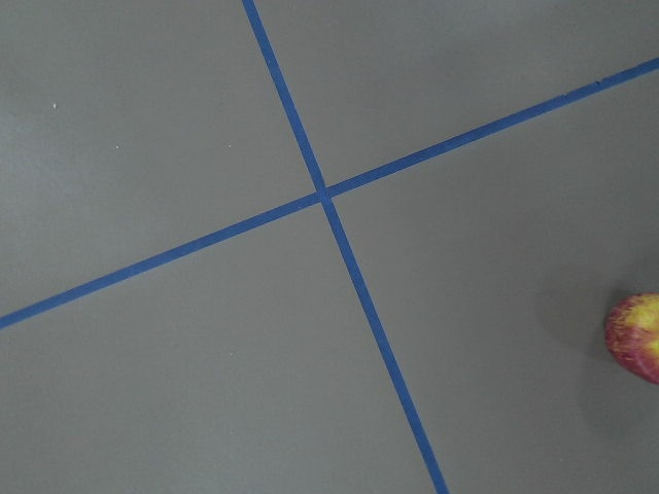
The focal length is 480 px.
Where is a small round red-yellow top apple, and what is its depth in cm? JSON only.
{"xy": [632, 323], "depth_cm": 36.9}
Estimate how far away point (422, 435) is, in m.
0.422
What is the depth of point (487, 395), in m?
0.422
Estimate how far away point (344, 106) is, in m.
0.436
